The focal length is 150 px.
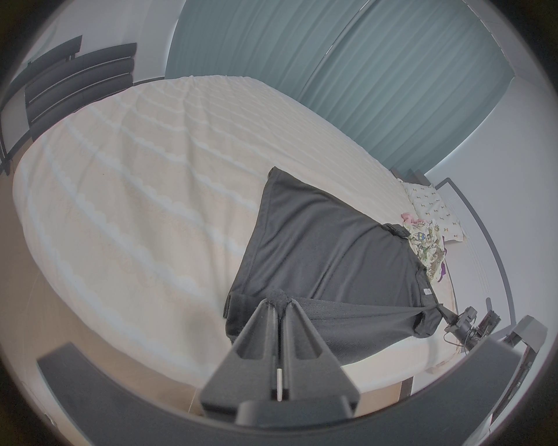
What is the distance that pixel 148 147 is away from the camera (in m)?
0.199

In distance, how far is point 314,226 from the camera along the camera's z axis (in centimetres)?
27.8

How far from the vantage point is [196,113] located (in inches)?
12.32

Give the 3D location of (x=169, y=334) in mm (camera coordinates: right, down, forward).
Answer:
(-103, 105, 102)

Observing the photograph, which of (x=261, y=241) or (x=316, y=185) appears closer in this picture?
(x=261, y=241)

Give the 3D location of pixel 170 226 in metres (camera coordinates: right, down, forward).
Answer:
(-0.130, 0.004, 0.158)

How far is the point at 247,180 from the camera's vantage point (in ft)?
0.873

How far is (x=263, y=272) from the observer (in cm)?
18.5

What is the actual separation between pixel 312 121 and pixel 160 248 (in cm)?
93.7

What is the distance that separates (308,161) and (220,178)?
28.6 cm

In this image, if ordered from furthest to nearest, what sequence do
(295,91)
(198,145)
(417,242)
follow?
(295,91), (417,242), (198,145)

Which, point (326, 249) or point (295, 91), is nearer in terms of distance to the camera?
point (326, 249)

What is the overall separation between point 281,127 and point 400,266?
1.991 ft

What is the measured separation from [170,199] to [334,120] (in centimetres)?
162.9

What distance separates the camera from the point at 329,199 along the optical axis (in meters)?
0.355

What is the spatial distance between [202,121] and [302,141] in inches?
13.27

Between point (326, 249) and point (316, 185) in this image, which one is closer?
point (326, 249)

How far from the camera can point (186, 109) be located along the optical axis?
303mm

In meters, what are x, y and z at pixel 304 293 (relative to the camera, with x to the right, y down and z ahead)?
(0.035, 0.095, 0.190)

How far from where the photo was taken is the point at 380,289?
0.887ft

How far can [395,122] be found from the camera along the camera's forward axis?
3.552 ft

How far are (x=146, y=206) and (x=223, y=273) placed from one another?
0.131 meters

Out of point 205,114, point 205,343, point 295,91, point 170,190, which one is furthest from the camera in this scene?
point 295,91
